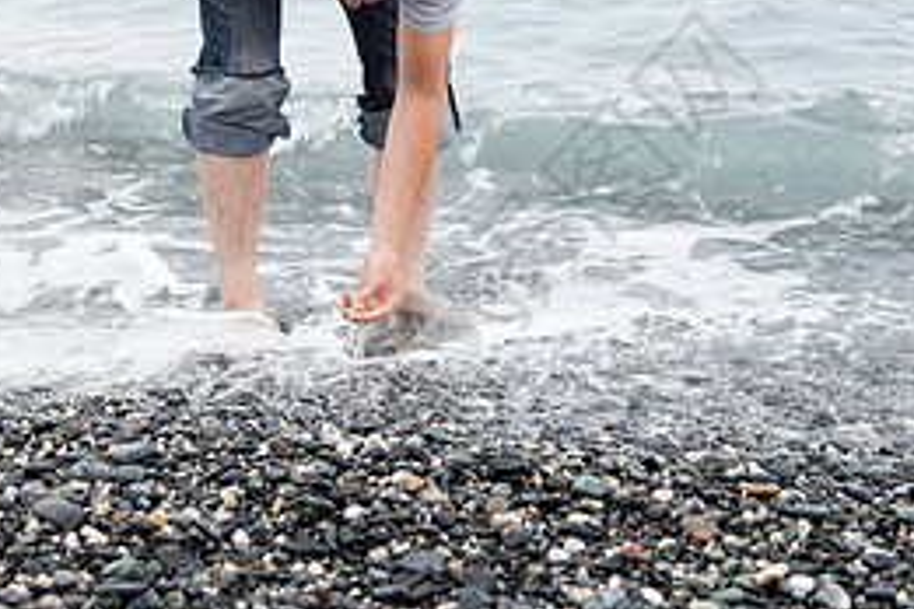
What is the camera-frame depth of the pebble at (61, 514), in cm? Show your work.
Edges: (33, 502), (84, 521)
Actual size parallel to the image plane: about 12.5 cm
Size in the image = sqrt((84 - 33)^2 + (521 - 502)^2) = 54 px
Focal length: about 1340 px
Depth = focal length * actual size / size in the image = 1340 * 12.5 / 54 = 310.2 cm
